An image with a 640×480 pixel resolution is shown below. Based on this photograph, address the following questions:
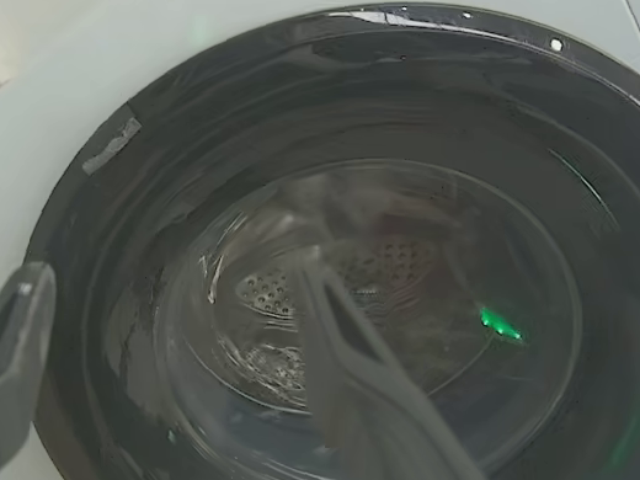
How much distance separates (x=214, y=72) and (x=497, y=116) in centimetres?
17.3

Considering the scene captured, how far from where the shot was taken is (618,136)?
400 mm

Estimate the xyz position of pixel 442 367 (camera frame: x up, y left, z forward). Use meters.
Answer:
(-0.108, -0.100, 0.546)

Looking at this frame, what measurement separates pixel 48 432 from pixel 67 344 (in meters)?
0.096

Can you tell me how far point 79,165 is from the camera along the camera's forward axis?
1.190 ft

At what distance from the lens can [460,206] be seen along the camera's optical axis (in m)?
0.454

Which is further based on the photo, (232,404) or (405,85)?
(232,404)

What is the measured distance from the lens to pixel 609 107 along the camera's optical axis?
391 mm

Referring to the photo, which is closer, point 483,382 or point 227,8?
point 227,8

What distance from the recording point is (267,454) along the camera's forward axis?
0.538m

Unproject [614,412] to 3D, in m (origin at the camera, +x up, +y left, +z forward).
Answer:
(-0.126, -0.211, 0.489)

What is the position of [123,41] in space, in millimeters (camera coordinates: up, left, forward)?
(126, 122, 362)

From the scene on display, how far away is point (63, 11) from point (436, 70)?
0.807 metres

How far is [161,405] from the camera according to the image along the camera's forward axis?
1.589ft

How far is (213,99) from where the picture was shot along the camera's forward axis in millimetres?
360

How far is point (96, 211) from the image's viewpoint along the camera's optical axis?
0.379 meters

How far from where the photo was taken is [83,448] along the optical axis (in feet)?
1.530

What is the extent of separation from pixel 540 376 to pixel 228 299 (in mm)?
248

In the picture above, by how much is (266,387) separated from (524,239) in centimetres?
24.7

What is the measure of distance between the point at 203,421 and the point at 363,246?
0.665ft

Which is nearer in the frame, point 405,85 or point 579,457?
point 405,85
